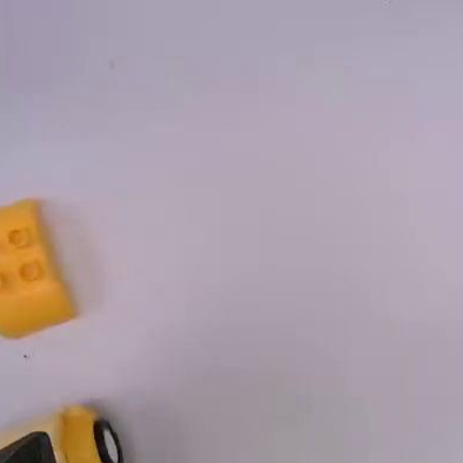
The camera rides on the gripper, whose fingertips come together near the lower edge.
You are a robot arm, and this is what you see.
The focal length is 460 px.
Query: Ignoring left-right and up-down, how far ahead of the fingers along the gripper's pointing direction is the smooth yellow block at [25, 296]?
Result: 10.6 cm.
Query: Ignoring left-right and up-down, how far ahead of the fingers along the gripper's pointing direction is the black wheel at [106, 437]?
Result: 7.9 cm.
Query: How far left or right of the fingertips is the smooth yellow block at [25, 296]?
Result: Left by 11.1 cm.
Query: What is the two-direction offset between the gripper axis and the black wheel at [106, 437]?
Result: Left by 7.5 cm and down by 7.2 cm.
